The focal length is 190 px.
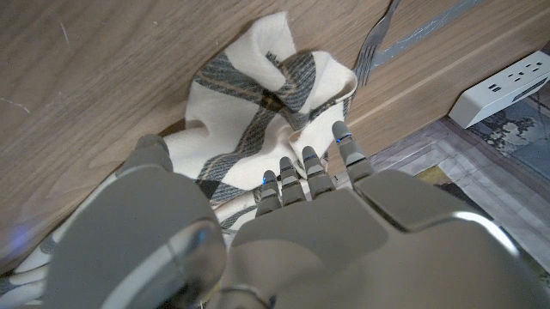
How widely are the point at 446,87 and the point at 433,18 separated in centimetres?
17.7

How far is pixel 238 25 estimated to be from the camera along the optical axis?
0.16 m

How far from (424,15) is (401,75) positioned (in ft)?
0.24

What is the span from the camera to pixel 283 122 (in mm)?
218

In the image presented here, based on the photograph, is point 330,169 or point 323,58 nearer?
point 323,58

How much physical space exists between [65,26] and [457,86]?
535 mm

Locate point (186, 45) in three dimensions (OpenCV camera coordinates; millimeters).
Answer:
(-67, -83, 152)

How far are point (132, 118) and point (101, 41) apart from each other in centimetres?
6.1

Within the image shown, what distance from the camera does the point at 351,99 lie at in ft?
0.76

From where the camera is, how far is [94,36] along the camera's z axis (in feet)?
0.42

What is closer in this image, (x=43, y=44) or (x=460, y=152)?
(x=43, y=44)

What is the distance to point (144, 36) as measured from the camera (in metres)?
0.14

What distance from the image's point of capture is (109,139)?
18.3cm

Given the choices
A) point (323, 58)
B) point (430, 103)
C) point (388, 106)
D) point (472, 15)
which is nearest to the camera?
point (323, 58)

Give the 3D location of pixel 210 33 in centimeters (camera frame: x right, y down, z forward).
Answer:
(-4.8, -9.2, 15.2)

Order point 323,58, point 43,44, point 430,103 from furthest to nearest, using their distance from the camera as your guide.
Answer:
point 430,103 > point 323,58 > point 43,44

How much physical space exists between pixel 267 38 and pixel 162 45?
8.3 centimetres

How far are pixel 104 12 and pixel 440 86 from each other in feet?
1.50

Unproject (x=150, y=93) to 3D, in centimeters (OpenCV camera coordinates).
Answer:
(-10.5, -5.3, 16.8)

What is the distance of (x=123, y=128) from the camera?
181mm

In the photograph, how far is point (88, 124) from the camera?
0.17 metres

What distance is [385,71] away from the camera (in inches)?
10.21

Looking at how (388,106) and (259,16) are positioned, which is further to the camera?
(388,106)
